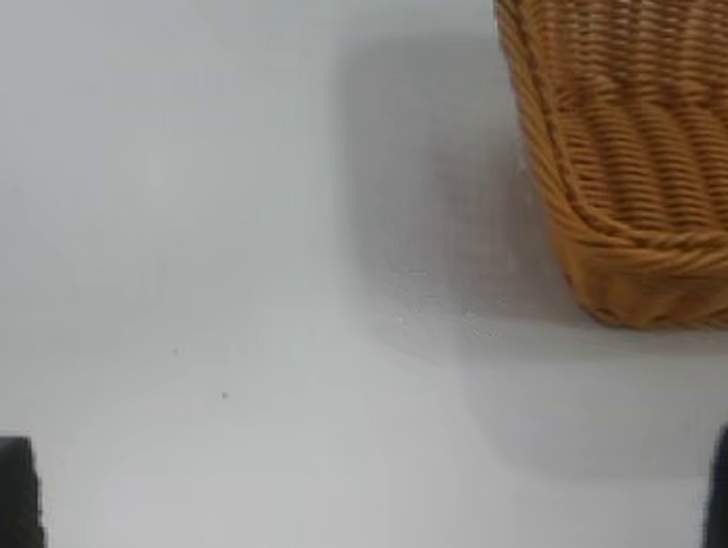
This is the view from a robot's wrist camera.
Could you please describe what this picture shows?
The picture shows part of an empty-looking brown wicker basket resting on a plain white surface, with dark gripper fingers visible at the lower corners.
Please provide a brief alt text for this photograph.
Brown woven basket on white surface
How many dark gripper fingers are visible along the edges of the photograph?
There are two dark gripper fingers visible.
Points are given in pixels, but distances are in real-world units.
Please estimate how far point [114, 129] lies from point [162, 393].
Straight line: 0.148m.
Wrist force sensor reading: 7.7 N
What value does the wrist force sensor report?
The wrist force sensor reports 7.7 N.
